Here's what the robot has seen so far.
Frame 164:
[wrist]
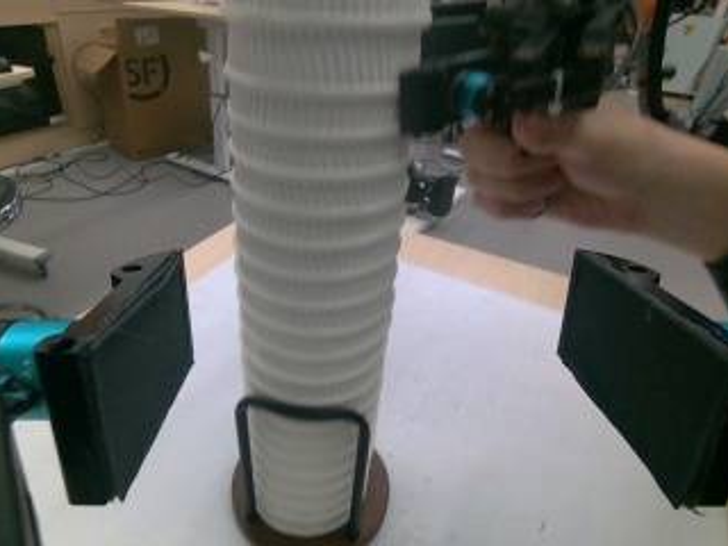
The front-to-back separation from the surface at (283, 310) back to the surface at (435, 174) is 75 inches.
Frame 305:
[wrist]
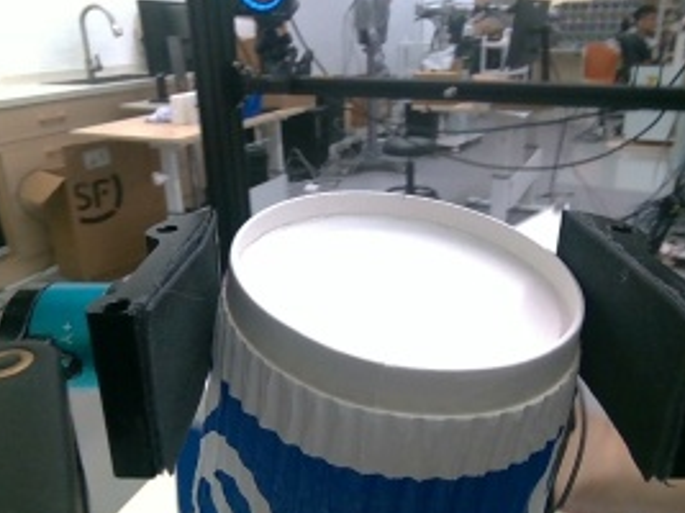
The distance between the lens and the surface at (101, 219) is 100 inches.
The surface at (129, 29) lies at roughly 131 inches from the camera.
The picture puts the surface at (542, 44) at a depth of 109 inches.
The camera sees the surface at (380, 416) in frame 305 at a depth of 3 inches.
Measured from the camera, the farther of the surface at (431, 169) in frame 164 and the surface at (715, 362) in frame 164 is the surface at (431, 169) in frame 164.
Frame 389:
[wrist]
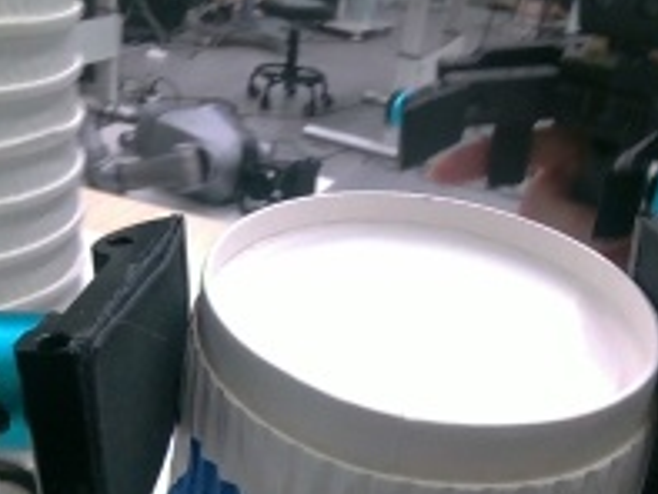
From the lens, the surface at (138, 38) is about 152 inches away.
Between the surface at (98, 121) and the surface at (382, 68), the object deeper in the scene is the surface at (382, 68).
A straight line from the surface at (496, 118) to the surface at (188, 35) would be 161 inches long.
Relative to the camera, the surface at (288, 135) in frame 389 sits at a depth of 115 inches.
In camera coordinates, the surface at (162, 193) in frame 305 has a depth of 106 inches.
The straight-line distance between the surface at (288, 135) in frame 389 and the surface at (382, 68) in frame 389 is 53 inches.
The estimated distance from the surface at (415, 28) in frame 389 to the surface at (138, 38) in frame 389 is 69 inches.
